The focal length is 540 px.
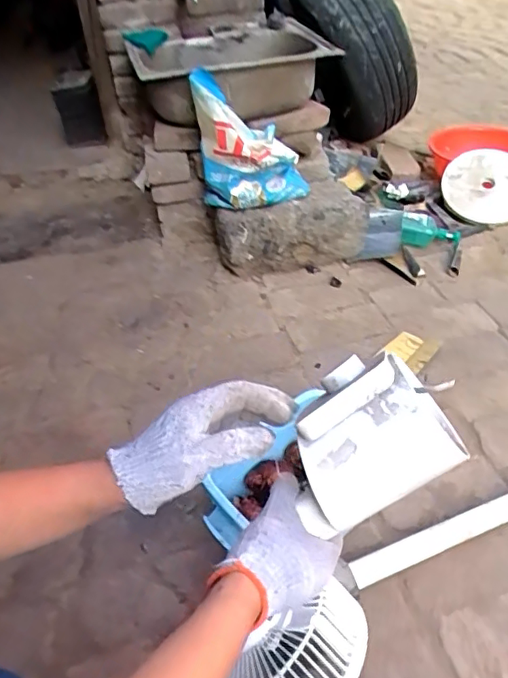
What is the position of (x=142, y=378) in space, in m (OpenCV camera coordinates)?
(-0.248, 0.088, 1.196)

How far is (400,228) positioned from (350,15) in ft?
3.192

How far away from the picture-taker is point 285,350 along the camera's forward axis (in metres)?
1.261

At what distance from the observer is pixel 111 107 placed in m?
1.888

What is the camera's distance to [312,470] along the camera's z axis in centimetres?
42.7

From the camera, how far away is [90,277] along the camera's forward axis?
152.7 cm

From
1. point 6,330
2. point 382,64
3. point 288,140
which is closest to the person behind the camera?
point 6,330

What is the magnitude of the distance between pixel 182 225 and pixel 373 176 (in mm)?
705

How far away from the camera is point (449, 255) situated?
1.572 m

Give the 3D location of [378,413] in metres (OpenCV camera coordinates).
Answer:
(0.094, 0.056, 0.407)

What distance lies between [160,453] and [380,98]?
2.088 m

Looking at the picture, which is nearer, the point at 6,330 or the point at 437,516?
the point at 437,516

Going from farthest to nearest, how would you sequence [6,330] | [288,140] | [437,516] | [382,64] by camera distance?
[382,64], [288,140], [6,330], [437,516]

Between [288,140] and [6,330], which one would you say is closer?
[6,330]

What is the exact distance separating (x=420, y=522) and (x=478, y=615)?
155 mm

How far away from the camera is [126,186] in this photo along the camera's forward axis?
188.3cm

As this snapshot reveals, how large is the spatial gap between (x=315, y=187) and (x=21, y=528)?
1306 millimetres

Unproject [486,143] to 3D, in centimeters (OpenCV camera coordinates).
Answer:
(78.7, -66.3, 182.1)

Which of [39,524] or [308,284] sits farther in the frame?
[308,284]

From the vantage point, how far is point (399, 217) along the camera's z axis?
1.616 metres

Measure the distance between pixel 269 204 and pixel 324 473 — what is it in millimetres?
1084

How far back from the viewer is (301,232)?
1441 millimetres

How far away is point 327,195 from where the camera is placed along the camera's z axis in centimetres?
149.1
